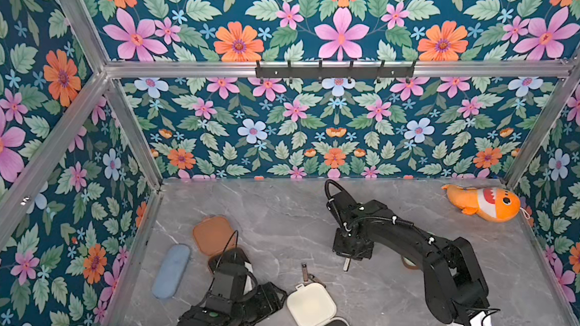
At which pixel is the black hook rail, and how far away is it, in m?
(288, 71), 0.939 m
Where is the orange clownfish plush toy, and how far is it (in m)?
(491, 203), 1.058 m
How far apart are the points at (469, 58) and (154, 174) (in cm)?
99.6
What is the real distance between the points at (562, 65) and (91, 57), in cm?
116.7
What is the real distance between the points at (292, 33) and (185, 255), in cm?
64.2
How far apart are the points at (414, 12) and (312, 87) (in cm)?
30.7
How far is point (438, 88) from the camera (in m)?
1.02
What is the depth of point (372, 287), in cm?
98.4
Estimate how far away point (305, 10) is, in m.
0.85
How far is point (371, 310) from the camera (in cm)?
94.5
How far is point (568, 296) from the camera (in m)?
1.01
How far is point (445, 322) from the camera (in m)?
0.65
